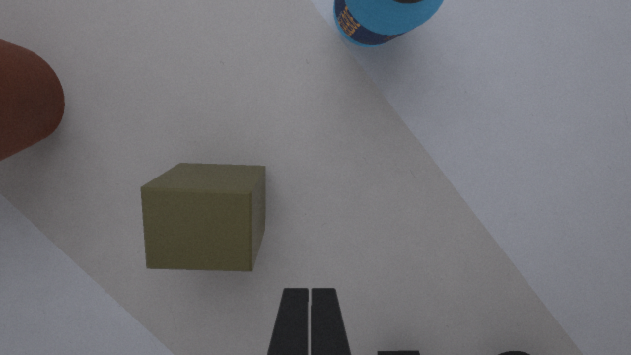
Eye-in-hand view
**How far in front of the end effector tip, along its axis, is the block at pixel (204, 217)?**
The remaining forward travel before the fingers are even with the block at pixel (204, 217) is 8.0 cm.

**Please tell me the depth of the surface at (67, 140) as seen from the camera.**
Relative to the camera, the surface at (67, 140) sits at a depth of 25.4 cm.

**How far should you strafe to line up with the block at pixel (204, 217)?**
Taken left-right from the claw, the block at pixel (204, 217) is located 5.4 cm left.

**How much reach is still needed along the approach axis to get level with the surface at (117, 13)?**
Depth-wise, along the approach, the surface at (117, 13) lies in front of the fingers by 14.3 cm.

